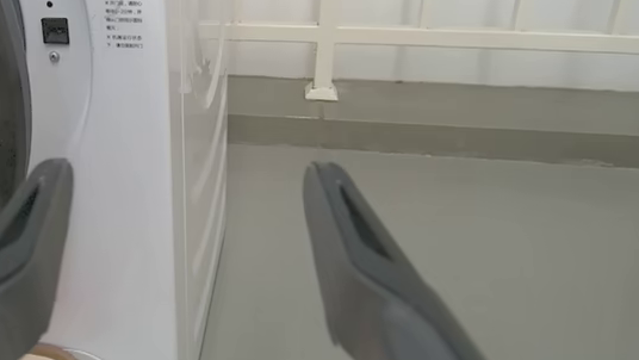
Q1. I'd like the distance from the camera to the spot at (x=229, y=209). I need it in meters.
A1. Around 1.043 m.

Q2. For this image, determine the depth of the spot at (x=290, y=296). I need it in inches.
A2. Around 35.1 in.

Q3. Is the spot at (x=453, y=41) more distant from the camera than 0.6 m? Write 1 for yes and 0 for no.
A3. 1

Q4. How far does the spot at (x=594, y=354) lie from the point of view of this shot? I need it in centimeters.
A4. Around 87.1 cm.

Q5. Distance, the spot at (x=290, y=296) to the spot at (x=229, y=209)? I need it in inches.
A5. Around 8.6 in.

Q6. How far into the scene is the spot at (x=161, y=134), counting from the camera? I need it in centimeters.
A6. Around 46.6 cm.

